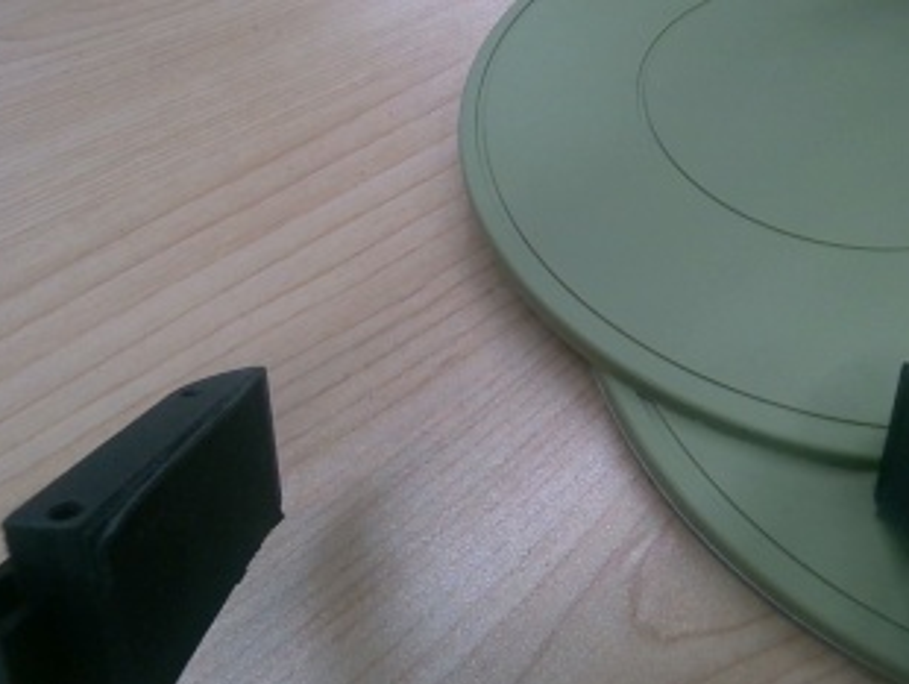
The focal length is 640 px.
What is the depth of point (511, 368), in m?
0.13
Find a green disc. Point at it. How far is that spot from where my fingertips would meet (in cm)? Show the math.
Where the fingertips would meet: at (561, 394), depth: about 11.4 cm
Green disc: at (778, 506), depth: about 9.8 cm
Forward = object depth - fingertip depth = 9.8 - 11.4 = -1.6 cm
Right of the fingertips: about 3.2 cm
Down from the fingertips: about 1.6 cm
Total distance = sqrt(forward^2 + right^2 + down^2) = sqrt((-1.6)^2 + 3.2^2 + 1.6^2) = 3.9 cm
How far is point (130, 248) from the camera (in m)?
0.15
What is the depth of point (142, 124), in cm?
16.7
